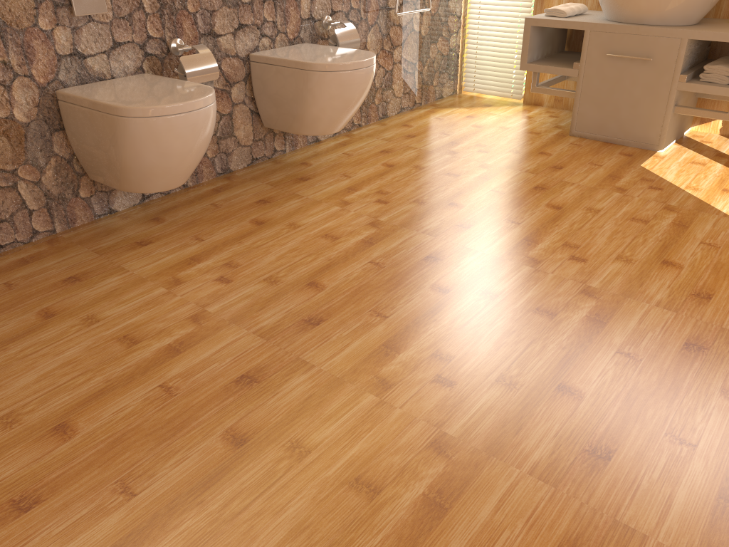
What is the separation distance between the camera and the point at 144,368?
1.62 m

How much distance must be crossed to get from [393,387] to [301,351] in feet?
0.93

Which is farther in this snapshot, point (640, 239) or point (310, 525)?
point (640, 239)

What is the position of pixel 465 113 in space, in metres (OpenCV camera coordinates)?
(0.61, -0.96, 3.81)

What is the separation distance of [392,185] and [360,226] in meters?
0.45

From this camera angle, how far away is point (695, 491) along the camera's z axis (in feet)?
4.11

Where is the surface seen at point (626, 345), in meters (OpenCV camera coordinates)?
(0.70, 0.19, 1.69)

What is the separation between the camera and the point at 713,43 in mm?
3235

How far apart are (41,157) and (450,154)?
1.82 meters

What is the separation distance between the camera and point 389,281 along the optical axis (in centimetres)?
201

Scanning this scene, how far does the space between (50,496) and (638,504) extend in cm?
116

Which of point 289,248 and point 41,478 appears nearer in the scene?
point 41,478

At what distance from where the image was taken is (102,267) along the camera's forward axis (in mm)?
2111

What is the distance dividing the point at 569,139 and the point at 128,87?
7.26 feet

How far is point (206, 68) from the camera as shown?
7.99 feet

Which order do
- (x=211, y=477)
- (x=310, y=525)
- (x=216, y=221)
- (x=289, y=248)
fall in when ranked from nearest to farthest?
(x=310, y=525)
(x=211, y=477)
(x=289, y=248)
(x=216, y=221)

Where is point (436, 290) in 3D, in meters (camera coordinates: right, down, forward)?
(0.22, 0.05, 1.96)

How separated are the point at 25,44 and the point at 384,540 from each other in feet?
6.22

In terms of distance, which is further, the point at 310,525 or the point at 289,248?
the point at 289,248

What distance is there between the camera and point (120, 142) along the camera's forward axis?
79.6 inches

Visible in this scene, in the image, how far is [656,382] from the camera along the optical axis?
1552 millimetres

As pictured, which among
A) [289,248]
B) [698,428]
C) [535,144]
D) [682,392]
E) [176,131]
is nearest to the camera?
[698,428]

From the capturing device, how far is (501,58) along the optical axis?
158 inches
